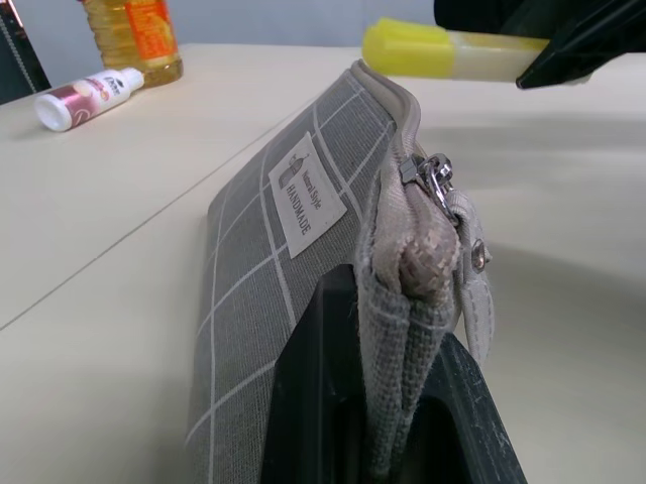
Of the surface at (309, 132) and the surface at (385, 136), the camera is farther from the surface at (309, 132).
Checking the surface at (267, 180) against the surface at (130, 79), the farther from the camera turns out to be the surface at (130, 79).
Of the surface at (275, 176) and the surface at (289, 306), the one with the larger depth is the surface at (275, 176).
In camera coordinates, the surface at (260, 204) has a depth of 18 cm.
